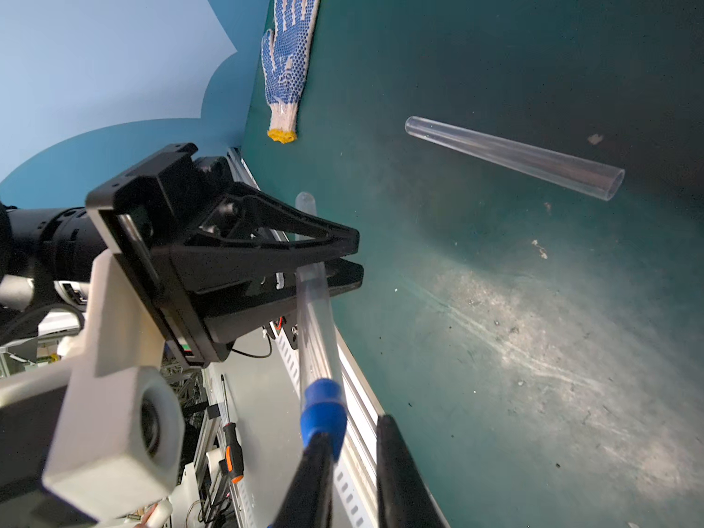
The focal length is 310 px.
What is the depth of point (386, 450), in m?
0.08
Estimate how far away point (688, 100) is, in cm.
13.7
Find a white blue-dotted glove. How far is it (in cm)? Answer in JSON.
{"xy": [286, 45], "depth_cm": 42.1}
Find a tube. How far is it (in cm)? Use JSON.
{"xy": [596, 179], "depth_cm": 16.4}
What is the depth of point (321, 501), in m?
0.06
